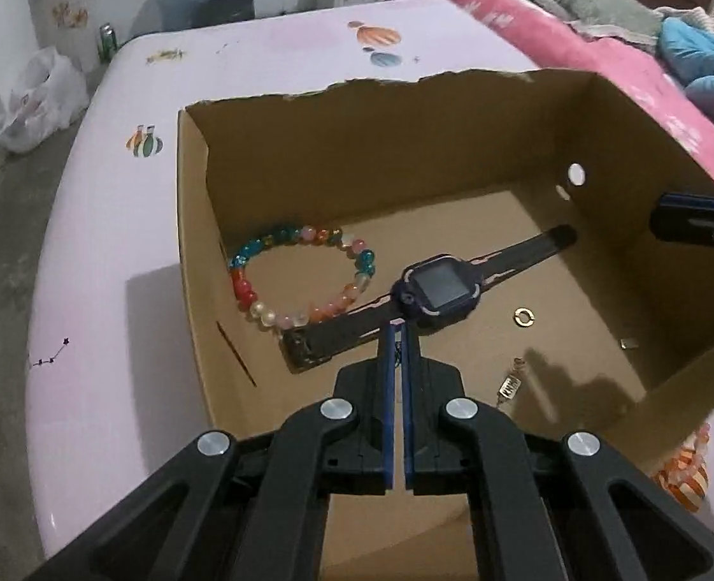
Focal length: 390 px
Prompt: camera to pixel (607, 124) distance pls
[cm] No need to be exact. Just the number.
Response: 24

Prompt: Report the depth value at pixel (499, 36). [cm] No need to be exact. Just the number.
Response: 47

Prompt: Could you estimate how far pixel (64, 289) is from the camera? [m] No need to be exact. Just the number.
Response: 0.23

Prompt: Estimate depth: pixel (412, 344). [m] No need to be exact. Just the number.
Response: 0.11

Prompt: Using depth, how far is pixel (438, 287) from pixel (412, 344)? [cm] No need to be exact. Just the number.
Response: 13

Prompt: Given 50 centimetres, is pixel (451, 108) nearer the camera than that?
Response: Yes.

